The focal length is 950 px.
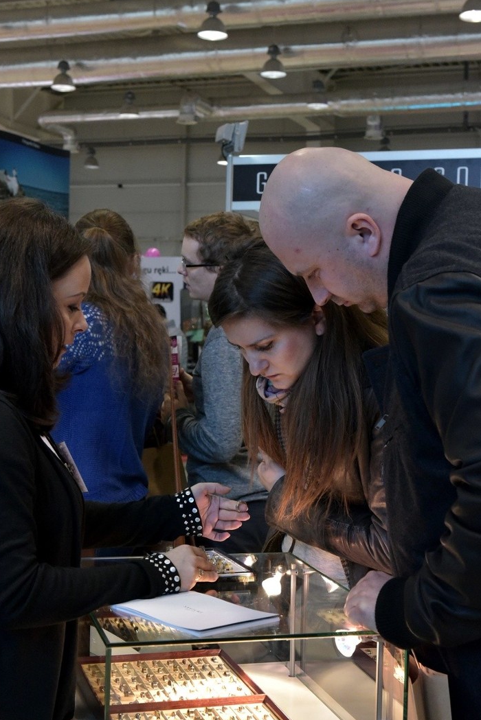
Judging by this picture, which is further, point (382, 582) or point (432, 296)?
point (382, 582)

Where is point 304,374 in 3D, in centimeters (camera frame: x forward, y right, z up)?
(185, 12, -3)

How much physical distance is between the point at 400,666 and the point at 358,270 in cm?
55

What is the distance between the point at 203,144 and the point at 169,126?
658mm

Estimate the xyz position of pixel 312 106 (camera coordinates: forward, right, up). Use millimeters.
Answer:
(11756, 895, 3130)

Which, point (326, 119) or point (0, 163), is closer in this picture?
point (0, 163)

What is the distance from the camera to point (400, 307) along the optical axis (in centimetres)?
115

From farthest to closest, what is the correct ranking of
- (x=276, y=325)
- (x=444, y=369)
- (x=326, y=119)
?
(x=326, y=119), (x=276, y=325), (x=444, y=369)

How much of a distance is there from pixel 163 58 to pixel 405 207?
9240 mm

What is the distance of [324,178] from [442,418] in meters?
0.41

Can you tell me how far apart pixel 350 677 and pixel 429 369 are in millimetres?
536

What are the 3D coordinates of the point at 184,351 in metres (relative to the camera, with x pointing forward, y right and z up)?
(5.38, -0.32, 0.05)

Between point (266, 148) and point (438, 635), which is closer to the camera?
point (438, 635)

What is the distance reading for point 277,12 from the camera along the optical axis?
8.18 metres

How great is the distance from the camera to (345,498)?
5.85 feet

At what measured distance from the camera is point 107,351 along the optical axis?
2.57 metres

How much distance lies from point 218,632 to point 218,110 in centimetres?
1180

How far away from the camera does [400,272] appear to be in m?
1.26

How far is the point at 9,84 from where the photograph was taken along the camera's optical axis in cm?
1092

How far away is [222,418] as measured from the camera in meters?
2.79

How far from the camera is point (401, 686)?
128cm

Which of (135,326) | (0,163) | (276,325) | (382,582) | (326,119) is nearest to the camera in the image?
(382,582)

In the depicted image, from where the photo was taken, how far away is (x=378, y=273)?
136cm
